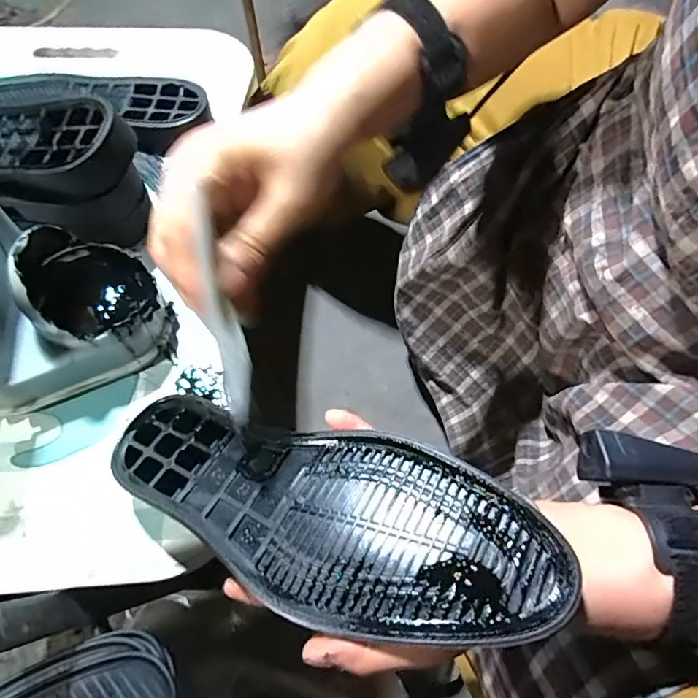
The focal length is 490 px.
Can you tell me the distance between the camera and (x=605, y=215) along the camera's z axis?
0.368 metres

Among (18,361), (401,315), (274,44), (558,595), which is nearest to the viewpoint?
(558,595)

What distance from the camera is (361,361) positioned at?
78.3 cm

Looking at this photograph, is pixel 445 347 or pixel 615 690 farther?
pixel 445 347

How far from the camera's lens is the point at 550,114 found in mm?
433

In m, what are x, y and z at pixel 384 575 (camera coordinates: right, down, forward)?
(0.017, 0.110, 0.235)

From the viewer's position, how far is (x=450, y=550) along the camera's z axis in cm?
23.5

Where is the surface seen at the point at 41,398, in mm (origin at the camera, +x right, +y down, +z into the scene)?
(-230, 37, 364)

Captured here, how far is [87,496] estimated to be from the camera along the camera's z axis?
35.4 centimetres

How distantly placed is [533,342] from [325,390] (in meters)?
0.317

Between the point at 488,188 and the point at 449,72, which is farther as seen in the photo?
the point at 488,188

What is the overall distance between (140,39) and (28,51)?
118mm

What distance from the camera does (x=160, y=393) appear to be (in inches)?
15.22

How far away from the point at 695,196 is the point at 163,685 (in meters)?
0.435

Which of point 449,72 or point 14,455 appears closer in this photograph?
point 449,72

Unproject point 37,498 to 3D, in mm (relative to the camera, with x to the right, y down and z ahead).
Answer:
(-224, 107, 350)

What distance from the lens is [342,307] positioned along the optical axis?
0.806m

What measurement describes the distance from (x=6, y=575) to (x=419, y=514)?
0.949 ft

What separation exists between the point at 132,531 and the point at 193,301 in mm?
203

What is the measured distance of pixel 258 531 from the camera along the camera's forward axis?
0.881ft

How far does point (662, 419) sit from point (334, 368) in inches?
19.17

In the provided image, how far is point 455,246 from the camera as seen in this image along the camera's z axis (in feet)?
1.679

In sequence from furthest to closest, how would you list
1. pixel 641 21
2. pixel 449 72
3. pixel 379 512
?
pixel 641 21, pixel 449 72, pixel 379 512
